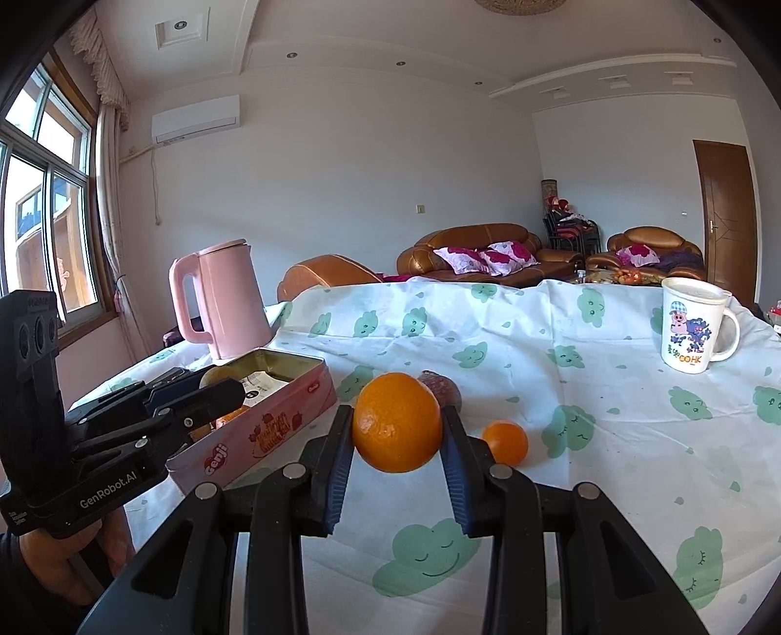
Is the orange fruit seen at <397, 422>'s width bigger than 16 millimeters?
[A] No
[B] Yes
B
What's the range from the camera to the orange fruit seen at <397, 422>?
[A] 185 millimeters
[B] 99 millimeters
B
